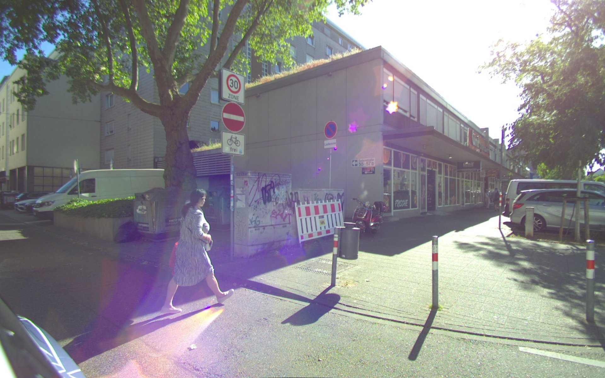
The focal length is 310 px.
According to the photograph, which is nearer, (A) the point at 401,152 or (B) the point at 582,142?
(B) the point at 582,142

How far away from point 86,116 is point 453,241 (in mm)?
36553

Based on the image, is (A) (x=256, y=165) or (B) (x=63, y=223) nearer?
(B) (x=63, y=223)

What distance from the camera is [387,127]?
1358 centimetres

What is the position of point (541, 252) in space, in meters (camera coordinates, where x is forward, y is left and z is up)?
(7.11, -5.52, -1.42)

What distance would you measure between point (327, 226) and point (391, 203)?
6.18 meters

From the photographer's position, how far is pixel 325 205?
885 centimetres

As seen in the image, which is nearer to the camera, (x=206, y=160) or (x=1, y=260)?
(x=1, y=260)

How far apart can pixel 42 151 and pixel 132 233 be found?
27853mm

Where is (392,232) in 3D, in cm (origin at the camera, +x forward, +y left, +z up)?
(1033, -310, -142)

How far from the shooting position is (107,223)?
10139 mm

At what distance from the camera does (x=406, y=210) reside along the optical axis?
1524cm

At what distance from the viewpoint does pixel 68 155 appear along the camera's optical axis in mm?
31393

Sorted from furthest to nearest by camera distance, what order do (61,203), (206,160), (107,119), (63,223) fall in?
(107,119) → (206,160) → (61,203) → (63,223)

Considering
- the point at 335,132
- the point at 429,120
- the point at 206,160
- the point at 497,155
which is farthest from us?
the point at 497,155

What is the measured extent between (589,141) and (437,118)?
11944 millimetres

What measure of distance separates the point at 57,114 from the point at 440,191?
35027 millimetres

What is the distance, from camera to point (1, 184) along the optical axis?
126 ft

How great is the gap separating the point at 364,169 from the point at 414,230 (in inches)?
148

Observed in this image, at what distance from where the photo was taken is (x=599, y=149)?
7639mm

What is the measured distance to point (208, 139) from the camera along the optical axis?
29849 mm

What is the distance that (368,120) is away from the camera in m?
13.4

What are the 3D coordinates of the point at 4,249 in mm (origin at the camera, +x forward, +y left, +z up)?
(8749, 8148, -1667)
